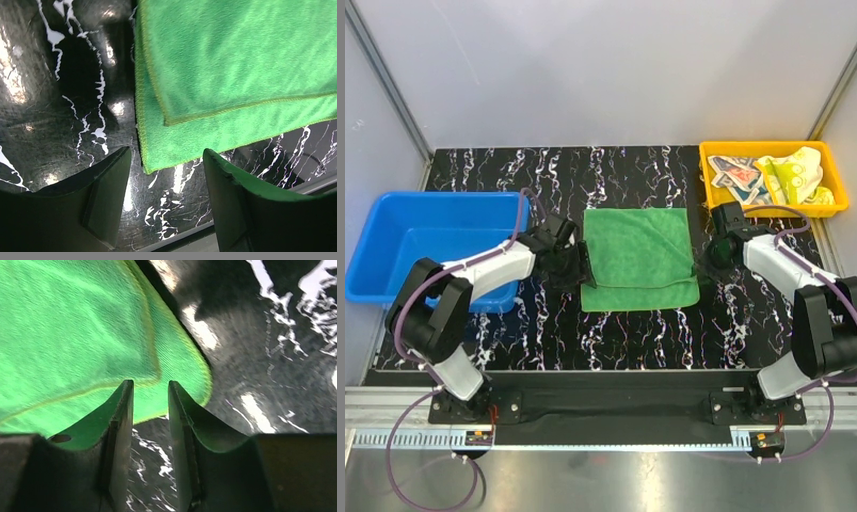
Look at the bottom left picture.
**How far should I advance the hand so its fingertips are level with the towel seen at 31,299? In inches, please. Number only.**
2.8

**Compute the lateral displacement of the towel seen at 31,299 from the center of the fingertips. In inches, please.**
3.3 to the left

